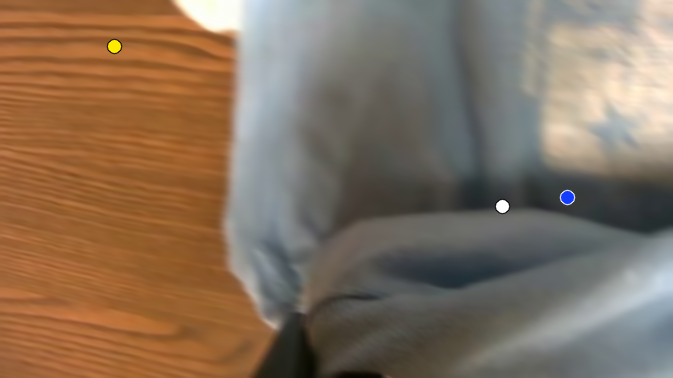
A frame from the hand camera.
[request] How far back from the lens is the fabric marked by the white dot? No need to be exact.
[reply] Close to 176 millimetres.
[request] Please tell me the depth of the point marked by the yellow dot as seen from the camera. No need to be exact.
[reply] The camera is 191 millimetres from the point marked by the yellow dot.
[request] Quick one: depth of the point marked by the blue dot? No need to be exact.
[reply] About 170 millimetres from the camera.
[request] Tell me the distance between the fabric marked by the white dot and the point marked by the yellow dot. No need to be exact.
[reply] Estimated: 176 millimetres.
